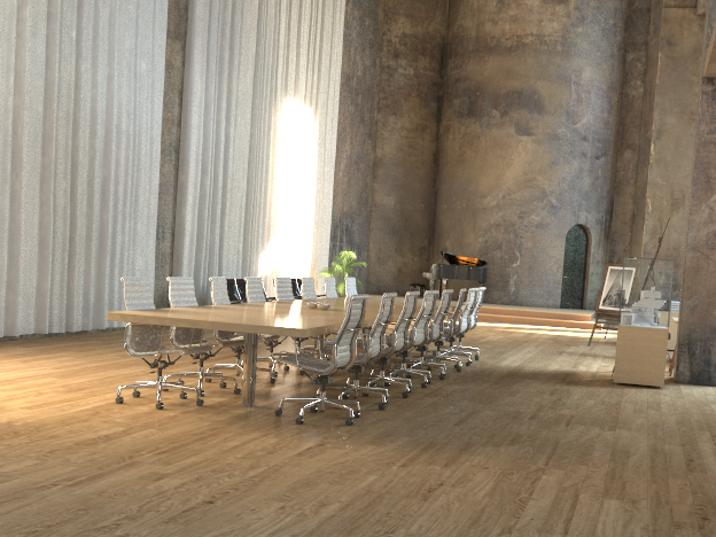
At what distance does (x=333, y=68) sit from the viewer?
23.3 metres

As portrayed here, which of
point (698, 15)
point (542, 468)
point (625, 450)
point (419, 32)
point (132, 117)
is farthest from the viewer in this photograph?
point (419, 32)

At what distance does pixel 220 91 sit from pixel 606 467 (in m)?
12.4

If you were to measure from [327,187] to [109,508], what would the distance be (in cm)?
1885

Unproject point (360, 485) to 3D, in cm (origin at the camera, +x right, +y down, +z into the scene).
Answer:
(2, 125, 576)

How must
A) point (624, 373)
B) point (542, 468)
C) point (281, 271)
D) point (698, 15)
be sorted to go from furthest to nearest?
point (281, 271), point (698, 15), point (624, 373), point (542, 468)

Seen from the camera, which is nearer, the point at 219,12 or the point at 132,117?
the point at 132,117

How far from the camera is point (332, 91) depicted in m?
23.4

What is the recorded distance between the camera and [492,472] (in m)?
6.35

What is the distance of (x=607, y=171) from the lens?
2723 cm

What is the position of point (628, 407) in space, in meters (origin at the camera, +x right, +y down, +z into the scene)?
(2.71, 1.39, 9.88)

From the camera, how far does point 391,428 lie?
25.6 ft

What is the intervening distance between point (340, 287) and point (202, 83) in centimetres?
699

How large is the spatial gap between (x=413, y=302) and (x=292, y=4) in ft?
39.9

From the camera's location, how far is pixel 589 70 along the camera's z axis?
26618 millimetres

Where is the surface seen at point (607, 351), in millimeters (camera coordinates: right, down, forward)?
(4296, 1429, 17066)

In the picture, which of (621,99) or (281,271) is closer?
(281,271)

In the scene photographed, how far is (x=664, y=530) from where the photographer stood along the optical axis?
201 inches

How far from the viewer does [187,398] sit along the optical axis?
874 centimetres

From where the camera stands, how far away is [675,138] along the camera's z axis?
19.2 meters

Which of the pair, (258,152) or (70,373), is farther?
(258,152)

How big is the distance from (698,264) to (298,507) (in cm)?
875

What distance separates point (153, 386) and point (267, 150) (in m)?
11.9
